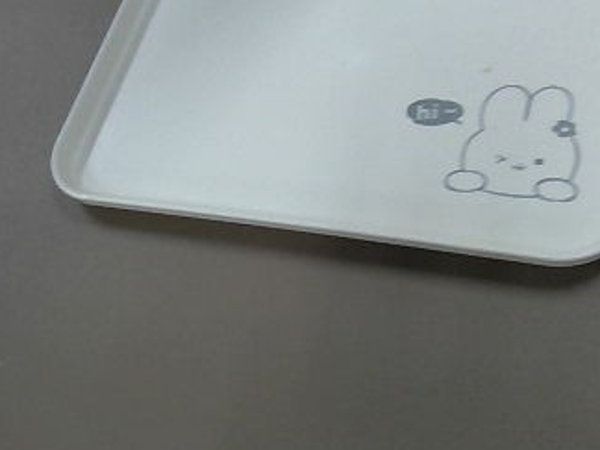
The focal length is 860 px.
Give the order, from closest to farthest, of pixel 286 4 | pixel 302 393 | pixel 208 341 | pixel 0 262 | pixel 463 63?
pixel 302 393, pixel 208 341, pixel 463 63, pixel 0 262, pixel 286 4

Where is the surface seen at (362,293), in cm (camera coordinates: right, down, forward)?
(2.8, 3.2, 39.2)

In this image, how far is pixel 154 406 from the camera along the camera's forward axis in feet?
1.295

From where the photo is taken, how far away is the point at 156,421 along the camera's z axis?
0.391 meters

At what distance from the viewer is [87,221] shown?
0.464 metres

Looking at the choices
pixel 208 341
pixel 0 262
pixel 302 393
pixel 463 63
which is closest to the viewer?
pixel 302 393

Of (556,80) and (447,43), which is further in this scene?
(447,43)

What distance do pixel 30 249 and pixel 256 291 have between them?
13.9 cm

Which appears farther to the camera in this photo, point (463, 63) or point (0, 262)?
point (0, 262)

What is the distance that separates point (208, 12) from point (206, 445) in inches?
10.33

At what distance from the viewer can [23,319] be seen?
0.443 m

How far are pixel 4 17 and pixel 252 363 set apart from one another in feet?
1.052

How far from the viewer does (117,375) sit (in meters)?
0.409

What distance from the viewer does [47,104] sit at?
0.519 metres

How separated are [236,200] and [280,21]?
0.118m

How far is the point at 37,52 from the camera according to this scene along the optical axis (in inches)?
21.44

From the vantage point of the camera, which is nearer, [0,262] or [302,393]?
[302,393]

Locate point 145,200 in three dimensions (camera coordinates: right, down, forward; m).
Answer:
(-0.081, -0.012, 0.452)

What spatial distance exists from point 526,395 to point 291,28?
0.248m

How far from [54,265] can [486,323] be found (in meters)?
0.229

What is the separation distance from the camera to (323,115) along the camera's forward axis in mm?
449

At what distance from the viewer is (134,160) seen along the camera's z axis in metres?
0.473

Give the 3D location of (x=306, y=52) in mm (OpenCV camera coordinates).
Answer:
(4, -94, 475)
